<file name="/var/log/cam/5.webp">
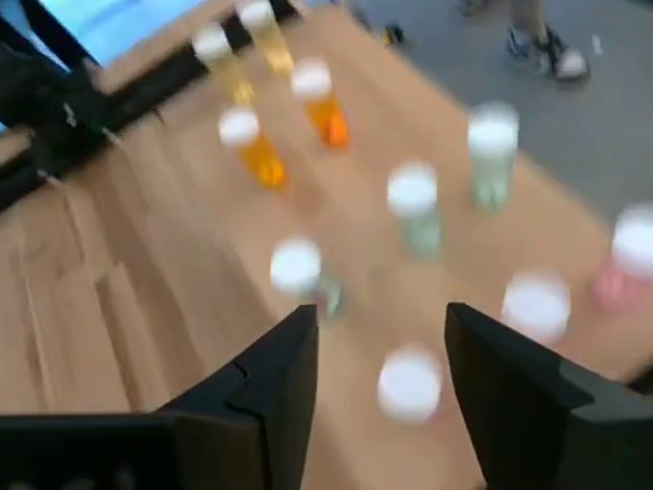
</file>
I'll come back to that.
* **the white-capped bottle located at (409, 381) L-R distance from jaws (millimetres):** 16 right
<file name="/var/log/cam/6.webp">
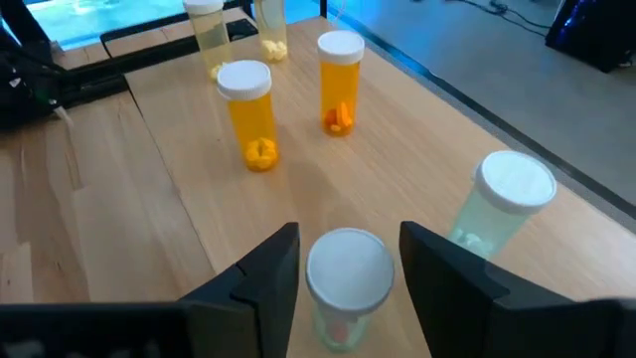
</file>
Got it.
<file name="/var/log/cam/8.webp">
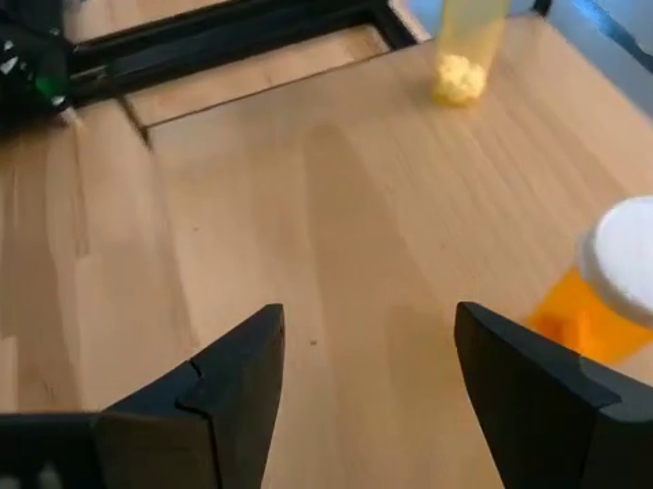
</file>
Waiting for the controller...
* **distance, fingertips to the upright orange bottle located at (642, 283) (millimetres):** 56
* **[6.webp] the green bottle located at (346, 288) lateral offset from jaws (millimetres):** 4 left
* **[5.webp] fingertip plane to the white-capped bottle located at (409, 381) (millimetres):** 59
